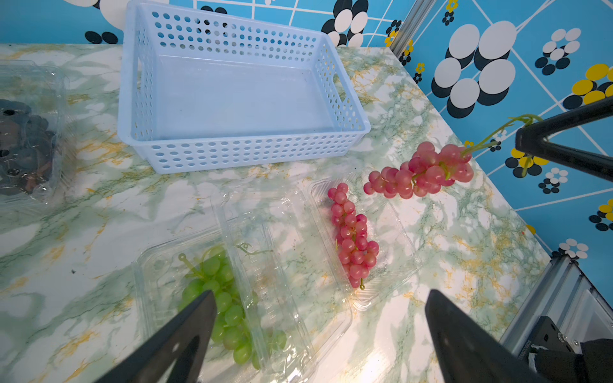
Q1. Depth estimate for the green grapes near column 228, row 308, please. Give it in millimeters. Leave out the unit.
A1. 237

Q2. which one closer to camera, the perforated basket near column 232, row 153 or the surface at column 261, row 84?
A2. perforated basket near column 232, row 153

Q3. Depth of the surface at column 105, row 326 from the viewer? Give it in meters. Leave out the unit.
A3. 0.222

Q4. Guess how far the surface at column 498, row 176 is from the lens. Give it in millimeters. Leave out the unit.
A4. 608

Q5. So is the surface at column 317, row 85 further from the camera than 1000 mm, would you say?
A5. no

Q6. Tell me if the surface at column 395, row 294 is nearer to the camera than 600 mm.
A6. yes

